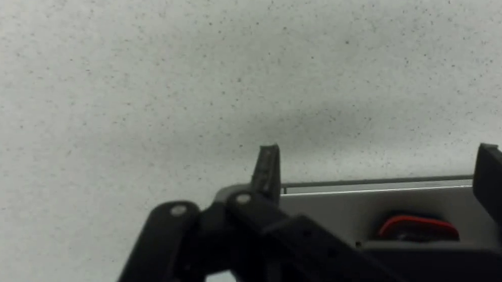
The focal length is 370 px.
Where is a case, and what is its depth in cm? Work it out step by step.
Position in the image: (417, 227)
Opposite edges: (380, 226), (457, 231)
Span in the image = sqrt((457 - 380)^2 + (231 - 226)^2) = 77 px
Real span ≈ 6.9 cm
Depth = focal length * real span / span in the image = 370 * 6.9 / 77 = 33.2 cm
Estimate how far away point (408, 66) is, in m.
0.297
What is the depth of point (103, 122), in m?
0.301
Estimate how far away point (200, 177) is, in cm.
33.1
